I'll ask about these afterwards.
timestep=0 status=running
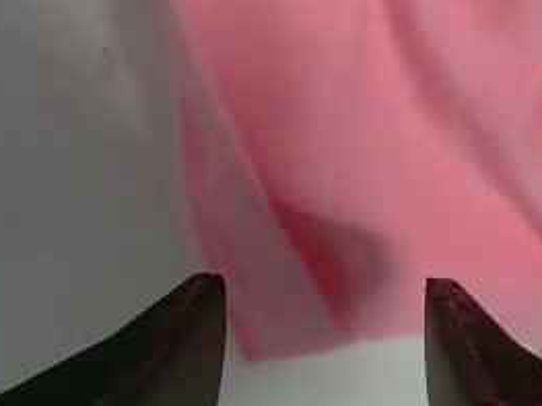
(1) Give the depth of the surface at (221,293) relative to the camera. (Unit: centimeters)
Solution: About 14.6 centimetres
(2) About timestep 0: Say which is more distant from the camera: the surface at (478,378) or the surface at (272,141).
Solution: The surface at (272,141)
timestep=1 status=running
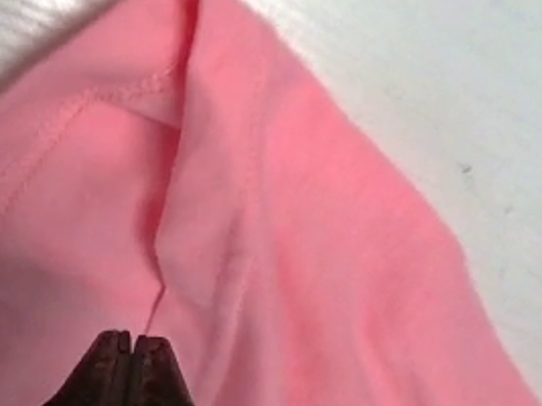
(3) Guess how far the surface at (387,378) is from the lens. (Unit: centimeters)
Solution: About 21.2 centimetres
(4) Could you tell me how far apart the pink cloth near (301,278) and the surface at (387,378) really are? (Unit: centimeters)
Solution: About 3.9 centimetres
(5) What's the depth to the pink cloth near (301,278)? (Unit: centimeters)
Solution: About 19.6 centimetres
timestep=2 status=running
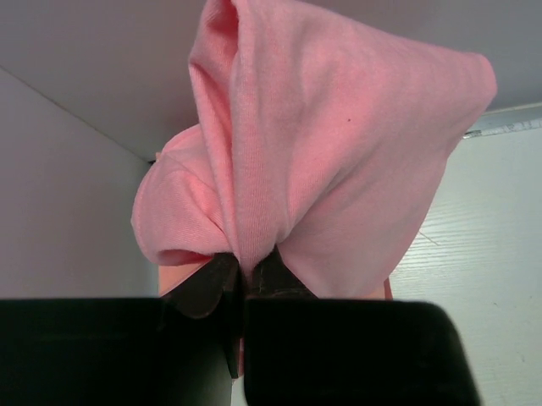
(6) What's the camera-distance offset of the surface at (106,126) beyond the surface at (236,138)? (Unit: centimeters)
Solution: About 28.7 centimetres
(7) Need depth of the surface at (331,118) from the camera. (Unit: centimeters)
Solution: About 12.9 centimetres
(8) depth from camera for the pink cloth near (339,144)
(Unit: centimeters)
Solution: About 13.0 centimetres
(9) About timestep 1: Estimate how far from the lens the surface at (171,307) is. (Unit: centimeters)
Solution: About 18.6 centimetres
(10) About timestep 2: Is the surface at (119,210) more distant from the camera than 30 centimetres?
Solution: Yes
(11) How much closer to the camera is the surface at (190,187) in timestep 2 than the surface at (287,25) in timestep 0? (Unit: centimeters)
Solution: 3.1 centimetres
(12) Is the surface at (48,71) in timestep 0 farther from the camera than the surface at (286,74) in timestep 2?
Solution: Yes
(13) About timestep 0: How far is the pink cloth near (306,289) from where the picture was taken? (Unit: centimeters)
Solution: About 17.8 centimetres
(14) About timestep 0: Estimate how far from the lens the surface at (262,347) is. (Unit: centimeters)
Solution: About 18.3 centimetres
